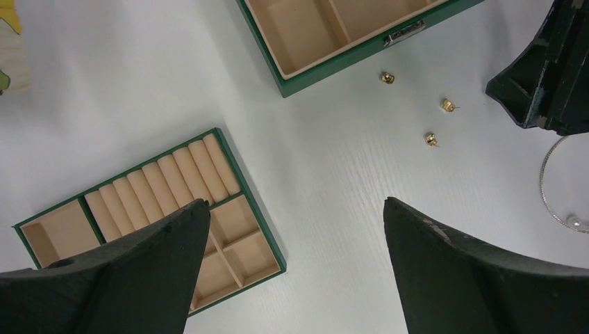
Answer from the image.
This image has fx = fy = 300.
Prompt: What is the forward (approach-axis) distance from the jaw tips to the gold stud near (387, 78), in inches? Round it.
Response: 7 in ahead.

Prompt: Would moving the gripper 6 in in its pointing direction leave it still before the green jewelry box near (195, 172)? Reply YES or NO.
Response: NO.

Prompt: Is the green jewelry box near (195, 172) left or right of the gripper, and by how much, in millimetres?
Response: Maybe 97 mm left.

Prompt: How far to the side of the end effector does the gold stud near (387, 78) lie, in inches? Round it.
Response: Something like 4 in right.

